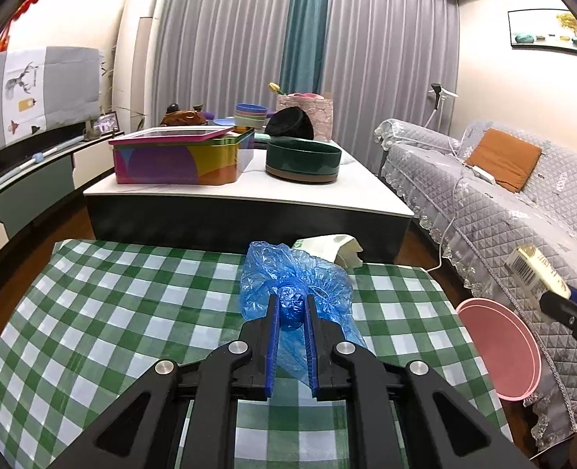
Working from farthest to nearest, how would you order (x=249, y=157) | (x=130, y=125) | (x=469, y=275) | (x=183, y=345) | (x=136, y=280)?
(x=130, y=125)
(x=469, y=275)
(x=249, y=157)
(x=136, y=280)
(x=183, y=345)

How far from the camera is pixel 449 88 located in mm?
1664

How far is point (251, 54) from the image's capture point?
163.0 cm

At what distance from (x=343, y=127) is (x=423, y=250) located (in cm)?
141.1

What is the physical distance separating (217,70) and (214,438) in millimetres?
2311

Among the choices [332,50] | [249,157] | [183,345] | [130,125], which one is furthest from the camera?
[332,50]

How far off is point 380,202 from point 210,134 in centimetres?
28.9

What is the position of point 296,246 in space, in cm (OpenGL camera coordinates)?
(1.1, -1.7, -33.8)

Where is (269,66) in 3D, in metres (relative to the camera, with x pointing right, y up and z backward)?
(-0.171, 1.450, -1.698)

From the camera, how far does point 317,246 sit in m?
0.292

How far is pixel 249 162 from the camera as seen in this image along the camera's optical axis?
0.503 meters

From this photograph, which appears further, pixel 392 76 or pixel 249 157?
pixel 392 76

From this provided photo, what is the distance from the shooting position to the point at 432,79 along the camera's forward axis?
1660 mm

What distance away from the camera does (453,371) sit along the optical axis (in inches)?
8.11

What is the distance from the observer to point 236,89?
5.881ft

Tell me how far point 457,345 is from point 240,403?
28.2 centimetres

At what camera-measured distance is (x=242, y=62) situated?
1.663 m

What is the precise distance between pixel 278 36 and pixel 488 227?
2.076 m

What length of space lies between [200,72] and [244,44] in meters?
0.463

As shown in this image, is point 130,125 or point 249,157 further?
point 130,125

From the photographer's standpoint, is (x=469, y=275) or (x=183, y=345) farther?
(x=469, y=275)

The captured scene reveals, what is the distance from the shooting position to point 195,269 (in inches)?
13.20

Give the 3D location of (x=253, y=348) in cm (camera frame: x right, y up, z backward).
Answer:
(-1.3, -4.1, -8.0)
